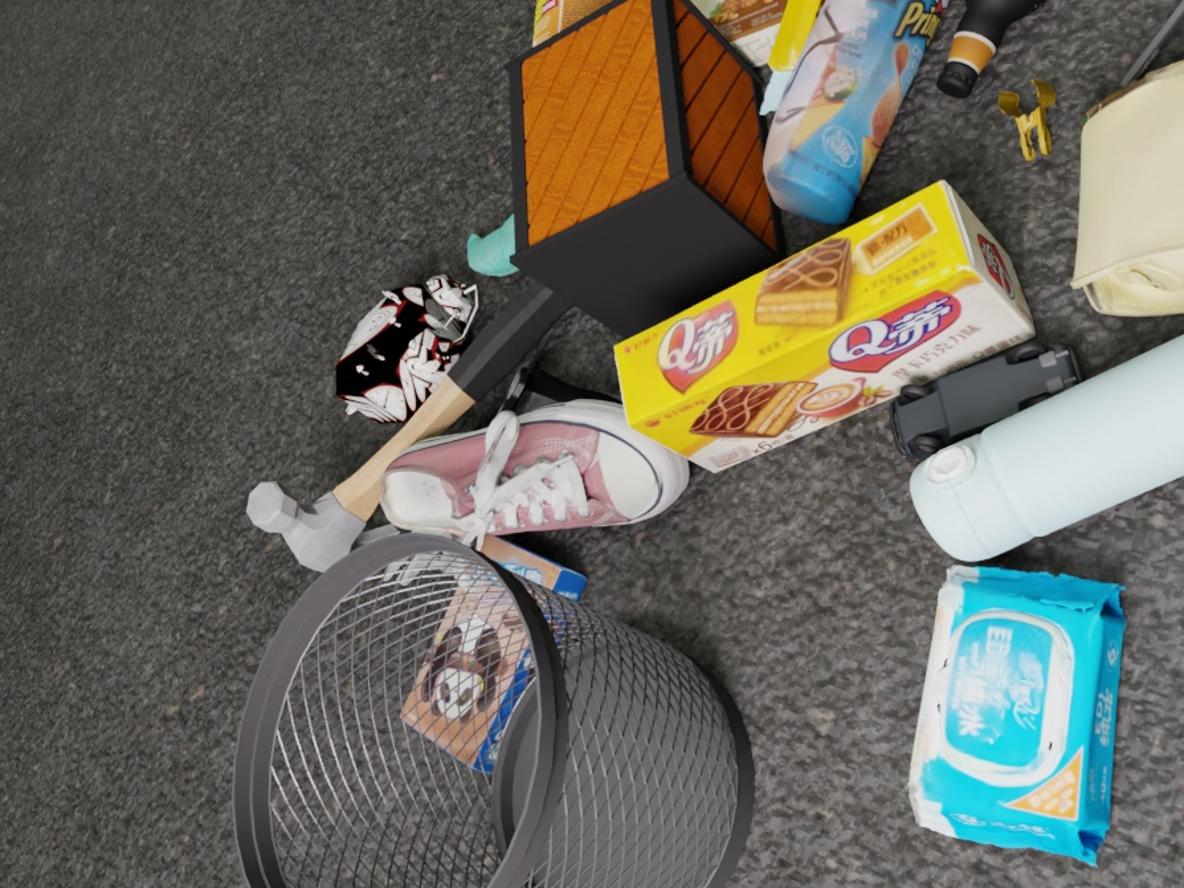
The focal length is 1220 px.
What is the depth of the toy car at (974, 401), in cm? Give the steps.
Opposite edges: (893, 435), (1072, 349)
Actual size ≈ 11.5 cm
Apparent size = √((1072 − 893)² + (435 − 349)²) = 199 px
Distance = focal length × actual size ÷ apparent size = 1220 × 11.5 ÷ 199 = 70.5 cm
